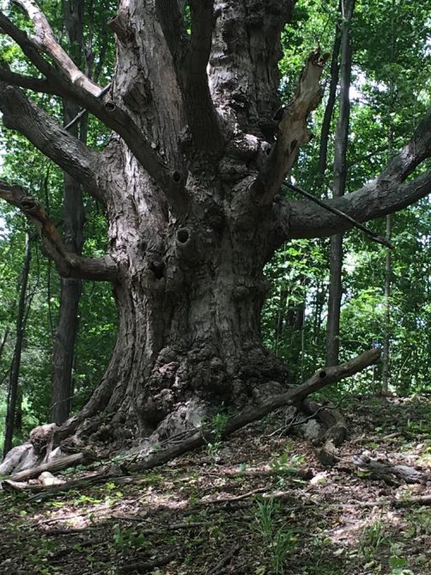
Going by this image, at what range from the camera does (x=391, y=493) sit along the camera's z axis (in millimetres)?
4377

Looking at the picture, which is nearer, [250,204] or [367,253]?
[250,204]

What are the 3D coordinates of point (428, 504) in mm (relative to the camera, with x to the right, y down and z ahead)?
(1204, 1219, 4118)

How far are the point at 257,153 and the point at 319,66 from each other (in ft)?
4.18

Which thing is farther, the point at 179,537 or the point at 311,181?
the point at 311,181

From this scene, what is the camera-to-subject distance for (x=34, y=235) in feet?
55.6

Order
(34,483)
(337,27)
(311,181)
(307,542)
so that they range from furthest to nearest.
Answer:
(311,181) → (337,27) → (34,483) → (307,542)

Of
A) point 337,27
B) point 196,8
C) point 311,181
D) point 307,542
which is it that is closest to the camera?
point 307,542

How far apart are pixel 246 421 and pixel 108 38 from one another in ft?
40.5

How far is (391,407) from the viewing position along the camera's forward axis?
6.54m

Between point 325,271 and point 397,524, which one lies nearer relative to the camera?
point 397,524

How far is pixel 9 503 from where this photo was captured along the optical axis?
5.42 meters

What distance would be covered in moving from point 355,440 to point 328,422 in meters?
0.31

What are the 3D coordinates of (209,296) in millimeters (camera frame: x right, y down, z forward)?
(-50, 84, 6560)

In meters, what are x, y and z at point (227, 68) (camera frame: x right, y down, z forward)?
(0.12, -2.16, 7.09)

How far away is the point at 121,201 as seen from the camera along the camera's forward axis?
719cm

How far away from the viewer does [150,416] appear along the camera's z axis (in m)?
6.28

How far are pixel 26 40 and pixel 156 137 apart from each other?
209 cm

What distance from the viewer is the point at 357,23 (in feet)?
48.6

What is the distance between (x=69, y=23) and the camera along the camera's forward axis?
1425 centimetres

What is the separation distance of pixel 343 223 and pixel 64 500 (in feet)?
12.9

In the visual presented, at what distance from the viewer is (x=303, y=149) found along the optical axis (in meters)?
20.5

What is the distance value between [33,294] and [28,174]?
4722 millimetres
